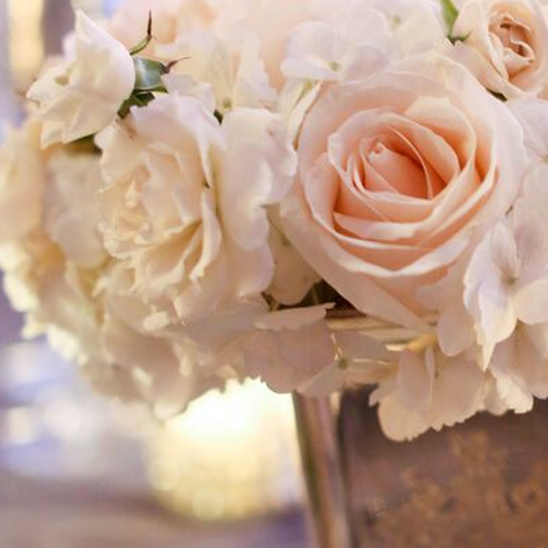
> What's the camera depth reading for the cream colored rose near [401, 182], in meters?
0.574
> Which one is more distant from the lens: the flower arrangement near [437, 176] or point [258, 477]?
point [258, 477]
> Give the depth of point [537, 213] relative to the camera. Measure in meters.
0.568
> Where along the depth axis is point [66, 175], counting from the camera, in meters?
0.638
